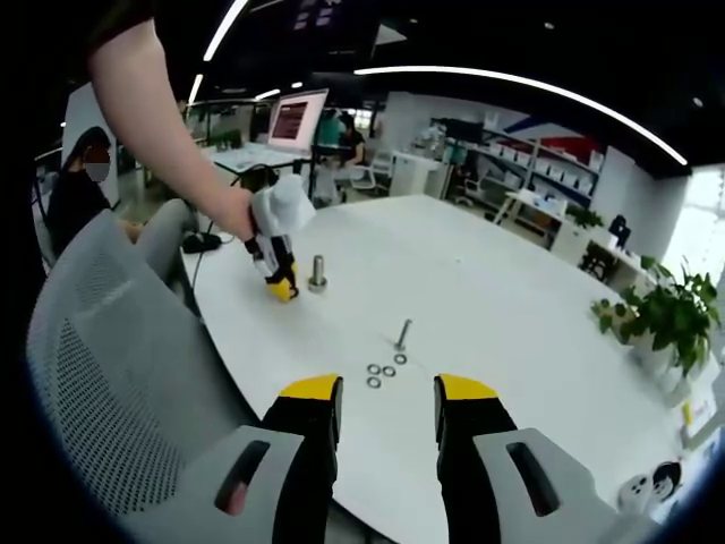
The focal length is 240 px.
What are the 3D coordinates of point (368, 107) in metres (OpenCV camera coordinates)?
(-0.279, -4.356, 5.324)

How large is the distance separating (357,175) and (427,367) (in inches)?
95.24

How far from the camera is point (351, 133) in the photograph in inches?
87.74

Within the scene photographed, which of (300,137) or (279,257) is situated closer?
(279,257)

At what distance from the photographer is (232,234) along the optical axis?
0.936 feet

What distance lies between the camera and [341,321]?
15.04 inches

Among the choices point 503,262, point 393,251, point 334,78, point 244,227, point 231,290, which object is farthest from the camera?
point 334,78

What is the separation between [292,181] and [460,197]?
14.913 feet

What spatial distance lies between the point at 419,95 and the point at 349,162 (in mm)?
4135

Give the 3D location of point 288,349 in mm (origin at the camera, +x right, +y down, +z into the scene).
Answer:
(-129, 113, 311)

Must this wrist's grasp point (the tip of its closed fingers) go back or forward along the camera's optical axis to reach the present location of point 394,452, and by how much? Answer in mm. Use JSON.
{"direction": "forward", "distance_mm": 85}

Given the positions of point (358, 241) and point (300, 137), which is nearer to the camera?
point (358, 241)

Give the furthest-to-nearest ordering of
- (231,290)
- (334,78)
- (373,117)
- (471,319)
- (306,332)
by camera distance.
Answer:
(373,117)
(334,78)
(471,319)
(231,290)
(306,332)

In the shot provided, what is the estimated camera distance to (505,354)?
36.6cm

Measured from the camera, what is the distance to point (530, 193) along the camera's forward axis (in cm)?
258.3

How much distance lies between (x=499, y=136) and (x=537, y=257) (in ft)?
15.578

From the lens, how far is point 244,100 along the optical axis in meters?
3.755

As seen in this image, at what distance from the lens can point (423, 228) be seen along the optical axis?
810 millimetres

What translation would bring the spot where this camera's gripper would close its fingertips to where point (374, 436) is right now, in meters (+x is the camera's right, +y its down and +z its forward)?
(-0.017, 0.135, 0.100)

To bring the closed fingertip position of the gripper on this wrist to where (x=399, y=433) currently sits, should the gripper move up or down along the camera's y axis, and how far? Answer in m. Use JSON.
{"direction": "down", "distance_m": 0.136}

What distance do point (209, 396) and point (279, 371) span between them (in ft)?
0.352

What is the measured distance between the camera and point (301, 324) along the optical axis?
1.173 feet

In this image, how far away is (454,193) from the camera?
4299 mm

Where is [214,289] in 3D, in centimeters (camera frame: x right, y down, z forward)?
(-31.2, 3.6, 37.7)

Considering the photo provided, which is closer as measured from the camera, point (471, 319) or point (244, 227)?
point (244, 227)

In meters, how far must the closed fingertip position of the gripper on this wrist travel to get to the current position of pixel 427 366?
0.226

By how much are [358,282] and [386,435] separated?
303mm
